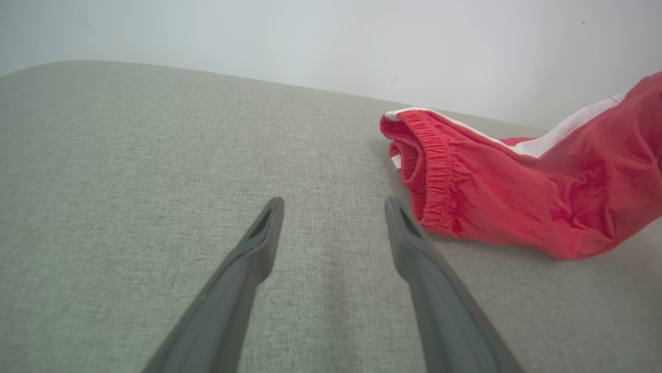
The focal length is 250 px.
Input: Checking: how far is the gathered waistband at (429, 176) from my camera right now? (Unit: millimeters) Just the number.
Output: 184
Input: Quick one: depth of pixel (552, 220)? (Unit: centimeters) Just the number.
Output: 18.7
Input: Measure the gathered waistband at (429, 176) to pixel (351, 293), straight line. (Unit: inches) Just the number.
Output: 4.0
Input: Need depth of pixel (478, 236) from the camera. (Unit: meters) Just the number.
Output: 0.187
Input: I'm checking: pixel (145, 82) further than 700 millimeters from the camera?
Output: No.
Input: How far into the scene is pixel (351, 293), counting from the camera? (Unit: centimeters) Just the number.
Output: 14.9
